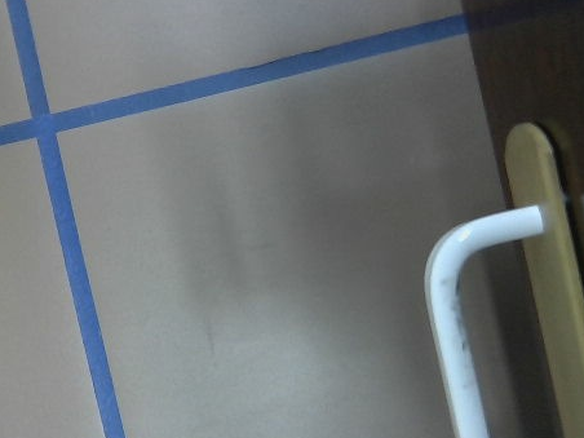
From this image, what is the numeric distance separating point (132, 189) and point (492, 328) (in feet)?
0.645

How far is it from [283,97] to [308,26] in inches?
1.50

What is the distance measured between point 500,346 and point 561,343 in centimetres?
10.5

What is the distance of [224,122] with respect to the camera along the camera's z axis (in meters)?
0.309

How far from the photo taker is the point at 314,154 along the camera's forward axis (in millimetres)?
307

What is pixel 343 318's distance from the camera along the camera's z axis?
302mm

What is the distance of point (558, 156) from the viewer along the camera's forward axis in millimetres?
184

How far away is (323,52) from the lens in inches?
12.18

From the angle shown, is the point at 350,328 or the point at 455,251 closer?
the point at 455,251

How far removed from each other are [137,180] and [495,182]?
0.182 metres

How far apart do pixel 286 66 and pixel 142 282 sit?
0.132 m

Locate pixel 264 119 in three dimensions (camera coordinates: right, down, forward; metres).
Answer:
(-0.014, -0.051, 0.309)

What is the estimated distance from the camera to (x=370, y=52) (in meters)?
0.309

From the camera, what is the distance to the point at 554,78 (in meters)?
0.180

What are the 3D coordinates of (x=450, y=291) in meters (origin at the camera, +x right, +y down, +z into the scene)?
(0.042, 0.019, 0.160)

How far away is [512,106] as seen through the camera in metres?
0.241

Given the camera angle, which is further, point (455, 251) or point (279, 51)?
point (279, 51)

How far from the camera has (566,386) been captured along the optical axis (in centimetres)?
20.2

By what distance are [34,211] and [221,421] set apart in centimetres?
14.5

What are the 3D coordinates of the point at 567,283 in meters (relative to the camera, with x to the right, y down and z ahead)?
(0.083, 0.020, 0.180)

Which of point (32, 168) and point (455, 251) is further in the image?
point (32, 168)
